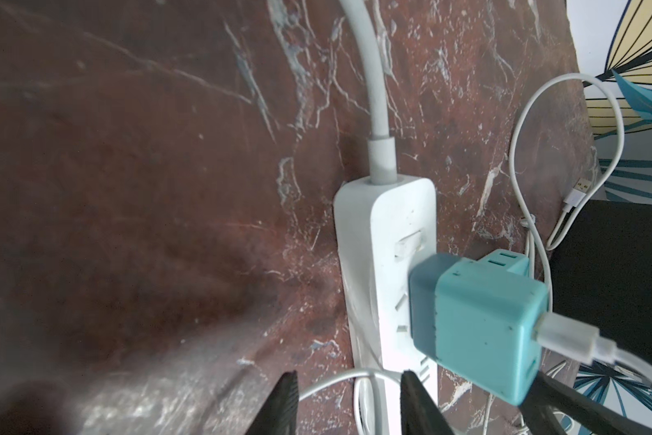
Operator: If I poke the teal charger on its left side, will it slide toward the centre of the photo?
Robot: no
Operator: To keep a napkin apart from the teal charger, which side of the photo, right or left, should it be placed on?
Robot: left
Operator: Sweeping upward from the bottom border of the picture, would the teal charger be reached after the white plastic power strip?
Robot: no
